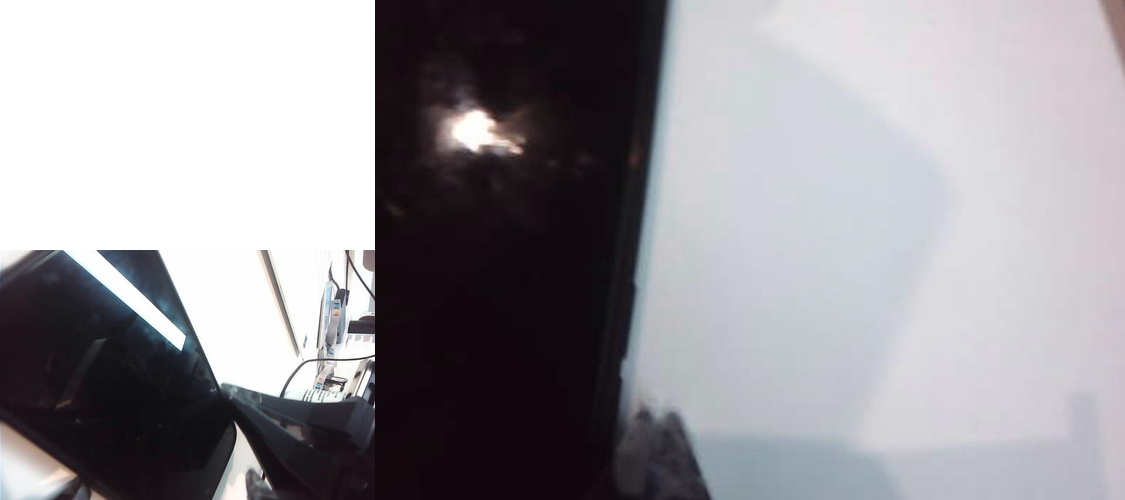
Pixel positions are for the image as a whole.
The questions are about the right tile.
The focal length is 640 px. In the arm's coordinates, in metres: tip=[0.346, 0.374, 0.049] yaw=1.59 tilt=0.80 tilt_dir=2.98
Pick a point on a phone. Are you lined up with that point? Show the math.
Phone: at (438, 187)
Where the gripper would land if lowered straight down: (648, 411)
Offset right in the image ≈ -0.035 m
Offset up in the image ≈ 0.035 m
Image right, in the arm's axes = (cos(yaw), sin(yaw)) = (cos(1.59), sin(1.59)) = (-0.019, 1.000)
Image up, in the arm's axes = (-sin(yaw), cos(yaw)) = (-1.000, -0.019)
Move = offset right × image right + offset up × image up = -0.035 × (-0.019, 1.000) + 0.035 × (-1.000, -0.019) = (-0.034, -0.036) m
Goal = tip + move = (0.346, 0.374) + (-0.034, -0.036) = (0.312, 0.338) m
Distance to move = √((-0.034)² + (-0.036)²) = 0.050 m
Lined up (within 0.02 m)? 0.050 ≥ 0.02, so no
